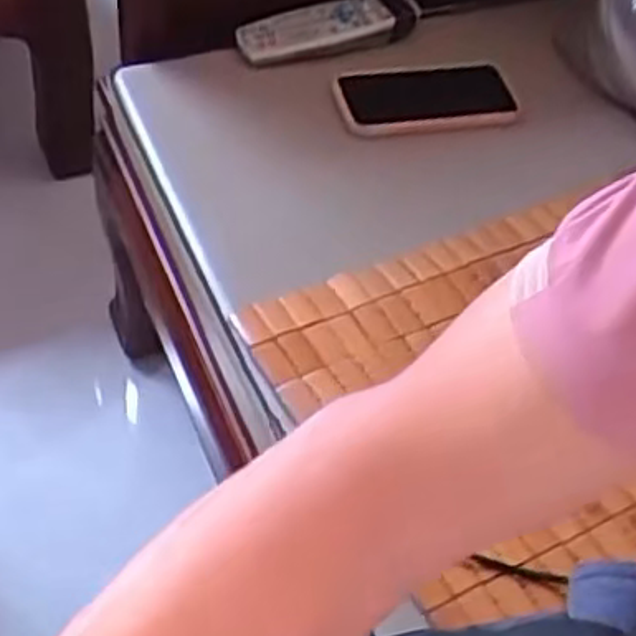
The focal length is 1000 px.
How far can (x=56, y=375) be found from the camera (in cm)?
130.4

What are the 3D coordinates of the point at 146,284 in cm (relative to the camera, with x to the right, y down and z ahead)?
(-18.7, -3.6, 109.0)

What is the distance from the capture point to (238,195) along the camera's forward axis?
915 mm

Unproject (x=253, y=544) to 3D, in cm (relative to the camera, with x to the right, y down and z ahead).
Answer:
(-2.2, 7.8, 34.2)

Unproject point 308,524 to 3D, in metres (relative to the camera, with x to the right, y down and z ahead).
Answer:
(-0.003, 0.072, 0.344)

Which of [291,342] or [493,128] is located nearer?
[291,342]

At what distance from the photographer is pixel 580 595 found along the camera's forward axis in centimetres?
49.3

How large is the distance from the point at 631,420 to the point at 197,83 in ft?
2.337

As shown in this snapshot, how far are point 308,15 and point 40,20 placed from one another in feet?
1.676

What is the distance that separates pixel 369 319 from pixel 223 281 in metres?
0.218

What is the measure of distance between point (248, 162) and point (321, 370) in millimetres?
288

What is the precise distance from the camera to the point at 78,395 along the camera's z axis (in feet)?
4.342

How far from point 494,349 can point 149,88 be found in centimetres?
65.5

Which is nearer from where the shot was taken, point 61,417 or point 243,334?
point 243,334

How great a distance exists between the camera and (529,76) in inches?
38.23

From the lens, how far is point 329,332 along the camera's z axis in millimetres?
735

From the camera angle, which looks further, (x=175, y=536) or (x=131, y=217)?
(x=131, y=217)

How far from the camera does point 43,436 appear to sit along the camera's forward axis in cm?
122.8

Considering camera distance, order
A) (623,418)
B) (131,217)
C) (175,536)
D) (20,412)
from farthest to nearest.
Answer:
(20,412) > (131,217) > (175,536) > (623,418)

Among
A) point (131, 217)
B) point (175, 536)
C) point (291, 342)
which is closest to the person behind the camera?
point (175, 536)

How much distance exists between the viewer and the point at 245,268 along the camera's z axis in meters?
0.931

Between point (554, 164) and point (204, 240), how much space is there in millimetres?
337

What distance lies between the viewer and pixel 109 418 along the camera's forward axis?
4.239 ft
